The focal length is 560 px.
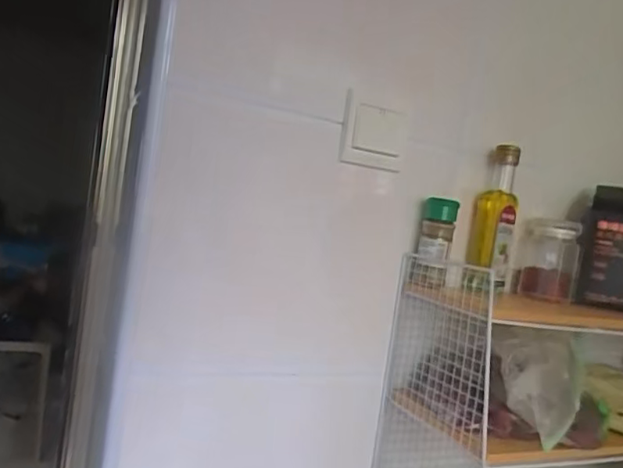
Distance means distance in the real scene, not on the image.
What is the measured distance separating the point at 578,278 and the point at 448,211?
234 mm

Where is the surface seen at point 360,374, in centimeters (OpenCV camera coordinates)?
(6.2, 17.8, 71.4)

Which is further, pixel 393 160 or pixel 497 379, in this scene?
pixel 393 160

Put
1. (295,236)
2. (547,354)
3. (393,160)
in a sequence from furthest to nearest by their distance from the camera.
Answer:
1. (295,236)
2. (393,160)
3. (547,354)

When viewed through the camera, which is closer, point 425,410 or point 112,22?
point 425,410

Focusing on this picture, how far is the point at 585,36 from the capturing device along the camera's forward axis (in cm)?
81.1

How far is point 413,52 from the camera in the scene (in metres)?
0.497

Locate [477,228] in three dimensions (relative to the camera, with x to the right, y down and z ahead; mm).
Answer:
(220, -8, 752)

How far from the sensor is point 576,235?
724mm

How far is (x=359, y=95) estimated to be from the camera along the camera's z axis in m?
0.637

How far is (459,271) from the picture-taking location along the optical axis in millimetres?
656

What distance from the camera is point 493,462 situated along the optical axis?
1.854 ft

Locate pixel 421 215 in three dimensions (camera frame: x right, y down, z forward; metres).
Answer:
(0.135, -0.023, 0.694)

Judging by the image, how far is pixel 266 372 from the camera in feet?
2.106

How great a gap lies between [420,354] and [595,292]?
0.245 metres

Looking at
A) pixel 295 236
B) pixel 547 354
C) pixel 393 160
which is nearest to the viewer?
pixel 547 354

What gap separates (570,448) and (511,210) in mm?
271

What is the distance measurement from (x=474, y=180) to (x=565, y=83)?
1.059 ft

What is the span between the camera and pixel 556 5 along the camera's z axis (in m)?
0.681

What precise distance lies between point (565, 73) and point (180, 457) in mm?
791

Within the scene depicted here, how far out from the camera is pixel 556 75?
34.98 inches

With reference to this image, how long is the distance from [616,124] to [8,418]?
242.2 cm

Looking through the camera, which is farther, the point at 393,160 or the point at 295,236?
the point at 295,236
